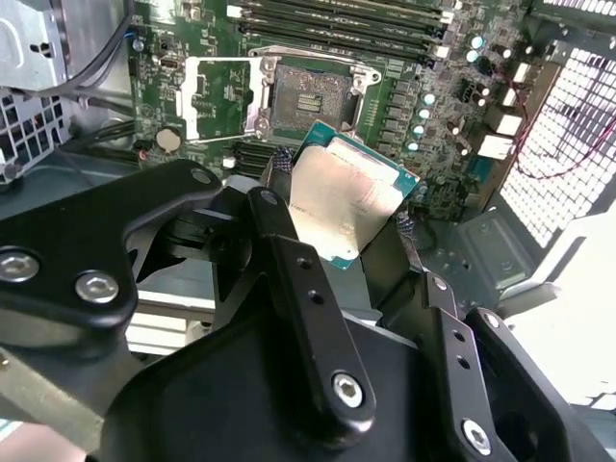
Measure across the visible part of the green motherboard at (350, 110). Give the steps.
True span ~ 28.6 cm
Edge pixels: (136, 110), (486, 110)
Span in the image = 486 - 136 = 350 px
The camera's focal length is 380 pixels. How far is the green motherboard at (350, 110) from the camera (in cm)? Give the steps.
Depth = focal length * true span / span in the image = 380 * 28.6 / 350 = 31.1 cm
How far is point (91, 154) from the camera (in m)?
0.353
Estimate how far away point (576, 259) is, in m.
0.225
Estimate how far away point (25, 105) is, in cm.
27.6
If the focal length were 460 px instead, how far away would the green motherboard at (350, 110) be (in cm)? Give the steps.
Depth = focal length * true span / span in the image = 460 * 28.6 / 350 = 37.6 cm
